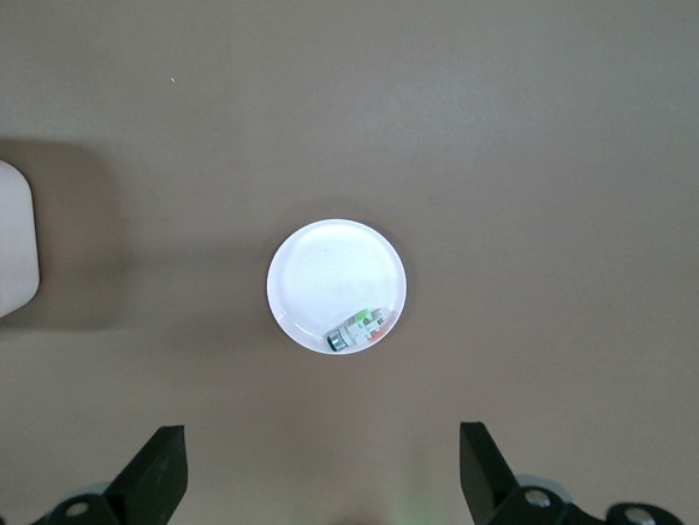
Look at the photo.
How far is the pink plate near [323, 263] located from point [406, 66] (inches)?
My estimate is 10.7 inches.

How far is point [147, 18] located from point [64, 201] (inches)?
My estimate is 10.2 inches.

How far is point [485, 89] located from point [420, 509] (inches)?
My estimate is 24.0 inches.

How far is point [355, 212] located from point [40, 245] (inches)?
My estimate is 16.8 inches.

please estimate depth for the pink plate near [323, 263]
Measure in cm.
Looks like 62.7 centimeters.

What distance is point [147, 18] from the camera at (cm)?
It's 57.0 centimeters away.

